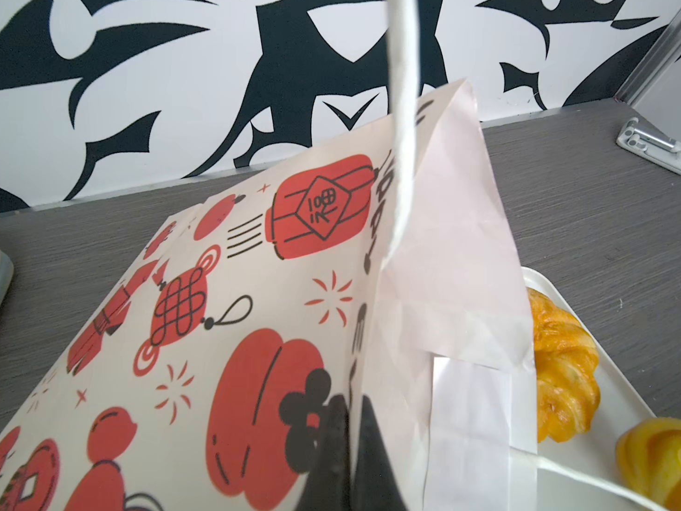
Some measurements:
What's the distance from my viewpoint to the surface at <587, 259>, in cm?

39.1 centimeters.

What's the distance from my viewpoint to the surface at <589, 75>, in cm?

55.0 centimeters.

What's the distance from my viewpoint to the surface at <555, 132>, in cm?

51.7 centimeters.

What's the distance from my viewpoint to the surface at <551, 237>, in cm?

40.6 centimeters.

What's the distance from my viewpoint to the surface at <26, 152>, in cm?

36.2 centimeters.

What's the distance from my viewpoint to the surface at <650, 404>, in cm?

31.0 centimeters.

